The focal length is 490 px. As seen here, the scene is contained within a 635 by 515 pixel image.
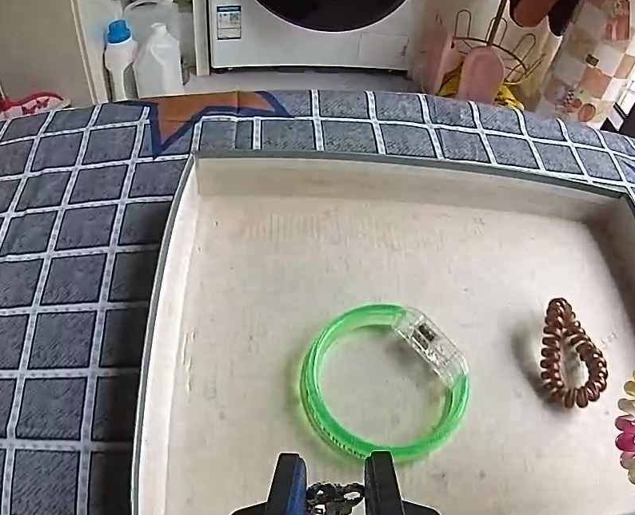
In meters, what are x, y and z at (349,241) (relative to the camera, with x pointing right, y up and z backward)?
(0.019, 0.009, -0.285)

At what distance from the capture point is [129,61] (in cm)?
113.8

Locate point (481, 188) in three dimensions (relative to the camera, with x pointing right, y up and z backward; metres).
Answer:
(0.104, 0.046, -0.302)

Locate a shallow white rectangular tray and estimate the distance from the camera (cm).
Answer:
[188, 307], 25.0 cm

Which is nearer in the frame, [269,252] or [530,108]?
[269,252]

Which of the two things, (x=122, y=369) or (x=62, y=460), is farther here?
(x=122, y=369)

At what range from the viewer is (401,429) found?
0.215m

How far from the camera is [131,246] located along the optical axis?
27.7 cm

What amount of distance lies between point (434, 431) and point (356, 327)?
65 mm

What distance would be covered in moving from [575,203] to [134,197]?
29.3cm

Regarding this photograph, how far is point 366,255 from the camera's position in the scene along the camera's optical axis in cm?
27.9

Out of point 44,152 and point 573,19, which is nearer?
point 44,152

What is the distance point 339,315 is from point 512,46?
56.08 inches

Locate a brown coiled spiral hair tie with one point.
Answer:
(572, 366)

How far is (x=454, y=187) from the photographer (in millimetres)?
301

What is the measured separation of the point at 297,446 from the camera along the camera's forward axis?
20.8 cm

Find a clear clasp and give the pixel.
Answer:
[429, 342]

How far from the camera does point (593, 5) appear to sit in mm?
801

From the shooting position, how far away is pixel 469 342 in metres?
0.247

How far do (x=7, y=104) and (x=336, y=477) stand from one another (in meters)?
1.087
